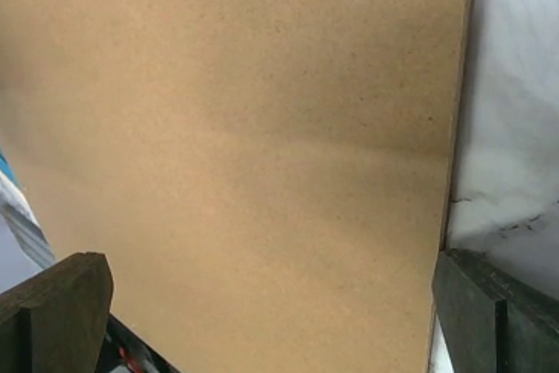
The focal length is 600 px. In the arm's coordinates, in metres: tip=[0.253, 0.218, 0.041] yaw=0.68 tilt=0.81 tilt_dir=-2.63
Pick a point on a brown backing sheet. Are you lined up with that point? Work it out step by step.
Brown backing sheet: pixel (200, 14)
Spot straight below the gripper: (354, 203)
Offset right in the picture: about -0.056 m
Offset up in the picture: about 0.037 m
Picture right, in the arm's axes = (cos(yaw), sin(yaw)) = (cos(0.68), sin(0.68)) = (0.778, 0.629)
Picture up, in the arm's axes = (-sin(yaw), cos(yaw)) = (-0.629, 0.778)
Move = offset right * picture right + offset up * picture up = -0.056 * (0.778, 0.629) + 0.037 * (-0.629, 0.778) = (-0.067, -0.006) m
New position = tip + move = (0.253, 0.218) + (-0.067, -0.006) = (0.186, 0.212) m
Distance to move = sqrt((-0.067)^2 + (-0.006)^2) = 0.067 m
Lined up (within 0.02 m)? 0.067 >= 0.02, so no
